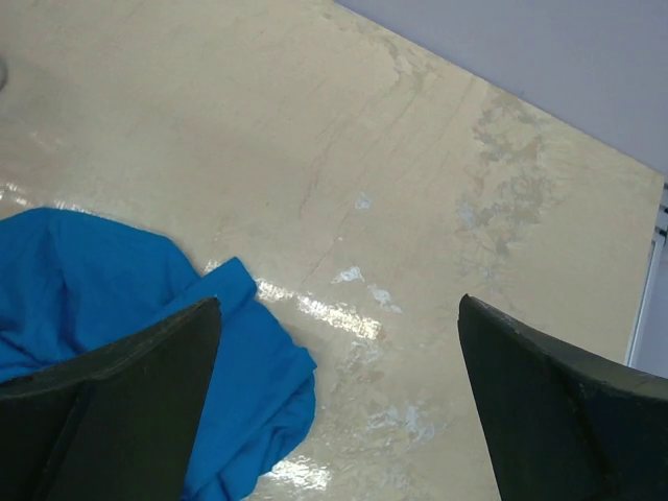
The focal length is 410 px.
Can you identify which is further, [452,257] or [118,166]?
[452,257]

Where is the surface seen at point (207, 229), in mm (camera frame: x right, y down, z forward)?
(-117, -24, 355)

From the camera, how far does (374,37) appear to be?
16.17 inches

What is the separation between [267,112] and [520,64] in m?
0.256

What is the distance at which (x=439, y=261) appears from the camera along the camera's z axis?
40.4cm

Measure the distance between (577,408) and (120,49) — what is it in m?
0.417

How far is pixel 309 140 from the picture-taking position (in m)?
0.384

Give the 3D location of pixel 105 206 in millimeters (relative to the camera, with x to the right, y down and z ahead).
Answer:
(-196, -42, 337)

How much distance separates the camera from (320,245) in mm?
377

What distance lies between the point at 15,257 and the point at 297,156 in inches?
9.43

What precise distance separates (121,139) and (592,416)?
0.380 m

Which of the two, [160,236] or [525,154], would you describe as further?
[525,154]

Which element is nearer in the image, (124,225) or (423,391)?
(124,225)

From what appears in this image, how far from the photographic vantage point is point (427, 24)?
1.314 feet

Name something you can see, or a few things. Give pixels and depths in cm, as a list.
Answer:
- T-shirt (95, 282): 32.8 cm

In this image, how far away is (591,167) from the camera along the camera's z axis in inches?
18.18

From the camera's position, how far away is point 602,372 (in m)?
0.079

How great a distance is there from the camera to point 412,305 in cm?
39.3
